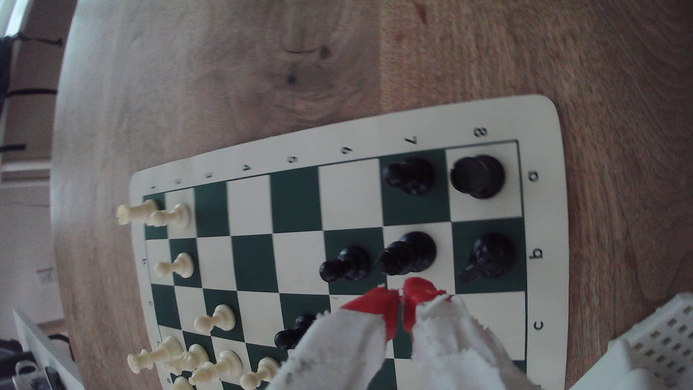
Let me know the depth of the spot at pixel (x=551, y=284). In millimetres, please. Number only. 193
The spot at pixel (x=476, y=82) is less than 260 mm from camera, true? Reply YES or NO. YES
From this vantage point, how far off is the spot at pixel (x=498, y=272) (millimetres)? Number only. 199
What's the as-the-crow-flies distance from the spot at pixel (x=551, y=284) to the spot at pixel (x=476, y=82) (millimetres)? Number only. 105
Check: the spot at pixel (x=682, y=206) nearer than 400 mm to camera? Reply YES or NO. YES
How far is the spot at pixel (x=454, y=151) from me, looking through this camera (millimetres)? Number only. 212
How far off is the spot at pixel (x=641, y=247) from whoever took this picture (millimetres)? Number only. 175
What distance separates the spot at pixel (x=669, y=105) from the camera (millimetres)? Number only. 164
